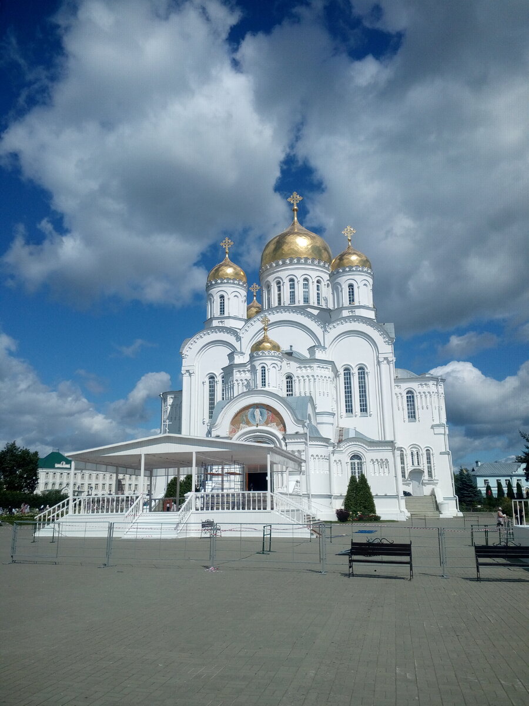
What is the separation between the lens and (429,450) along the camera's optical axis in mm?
38094

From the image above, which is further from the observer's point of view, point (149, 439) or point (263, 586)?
point (149, 439)

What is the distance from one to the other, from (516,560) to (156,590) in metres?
8.79

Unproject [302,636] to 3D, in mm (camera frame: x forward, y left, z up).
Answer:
(6676, -447, -3286)

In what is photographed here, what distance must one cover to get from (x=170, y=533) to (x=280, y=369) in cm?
1579

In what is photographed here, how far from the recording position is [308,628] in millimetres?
7039

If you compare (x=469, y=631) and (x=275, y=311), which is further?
(x=275, y=311)

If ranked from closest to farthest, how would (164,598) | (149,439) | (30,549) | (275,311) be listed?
(164,598), (30,549), (149,439), (275,311)

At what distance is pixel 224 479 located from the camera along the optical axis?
30953 millimetres

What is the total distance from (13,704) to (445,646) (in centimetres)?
433

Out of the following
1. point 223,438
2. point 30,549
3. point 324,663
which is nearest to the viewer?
point 324,663

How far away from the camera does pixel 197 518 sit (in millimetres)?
22188

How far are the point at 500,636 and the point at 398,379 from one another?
3366 cm

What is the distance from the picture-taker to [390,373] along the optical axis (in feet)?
121

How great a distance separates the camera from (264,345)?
34.8 metres

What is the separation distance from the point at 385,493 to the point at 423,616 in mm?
26294

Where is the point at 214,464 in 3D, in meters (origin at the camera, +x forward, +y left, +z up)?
(28.36, 2.48, -5.49)

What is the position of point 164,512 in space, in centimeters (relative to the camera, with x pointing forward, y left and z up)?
(2178, 380, -604)

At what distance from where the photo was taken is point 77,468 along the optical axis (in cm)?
2558

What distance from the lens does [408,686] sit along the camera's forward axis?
5.07m

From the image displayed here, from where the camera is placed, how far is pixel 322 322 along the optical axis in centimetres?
3897

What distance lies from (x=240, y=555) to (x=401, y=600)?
652 centimetres

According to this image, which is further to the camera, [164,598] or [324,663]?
[164,598]
